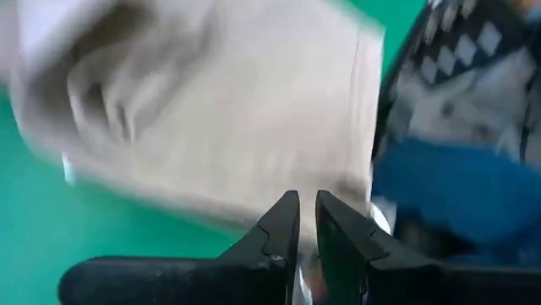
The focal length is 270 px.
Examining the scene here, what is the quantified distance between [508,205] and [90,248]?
0.67m

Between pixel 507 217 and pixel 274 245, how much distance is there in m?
0.65

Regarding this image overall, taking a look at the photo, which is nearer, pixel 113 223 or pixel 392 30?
pixel 113 223

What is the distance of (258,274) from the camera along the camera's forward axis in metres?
0.04

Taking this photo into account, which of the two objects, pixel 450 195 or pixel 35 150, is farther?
pixel 450 195

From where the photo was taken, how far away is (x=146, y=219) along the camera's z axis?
0.21 m

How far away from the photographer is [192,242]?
0.22 metres

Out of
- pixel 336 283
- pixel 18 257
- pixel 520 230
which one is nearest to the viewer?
pixel 336 283

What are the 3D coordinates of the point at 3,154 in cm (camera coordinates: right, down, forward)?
(-18.1, 0.0, 18.2)

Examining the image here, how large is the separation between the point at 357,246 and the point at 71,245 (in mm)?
207

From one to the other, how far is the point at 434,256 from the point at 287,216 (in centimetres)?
61.6

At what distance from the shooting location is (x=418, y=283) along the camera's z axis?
39 mm

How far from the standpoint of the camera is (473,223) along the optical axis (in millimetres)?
536

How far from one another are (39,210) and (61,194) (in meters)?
0.01

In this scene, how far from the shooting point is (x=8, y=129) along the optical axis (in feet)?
0.61

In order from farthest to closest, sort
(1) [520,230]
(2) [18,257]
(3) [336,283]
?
(1) [520,230] > (2) [18,257] > (3) [336,283]

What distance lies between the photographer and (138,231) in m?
0.21

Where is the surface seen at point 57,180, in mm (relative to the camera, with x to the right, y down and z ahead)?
(-152, 18, 192)

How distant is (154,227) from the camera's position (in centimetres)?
21.1

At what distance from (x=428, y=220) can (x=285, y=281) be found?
0.62m

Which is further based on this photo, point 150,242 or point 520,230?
point 520,230

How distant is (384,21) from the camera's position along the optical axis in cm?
38.2

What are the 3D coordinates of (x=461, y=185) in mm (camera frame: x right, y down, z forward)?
(363, 59, 523)
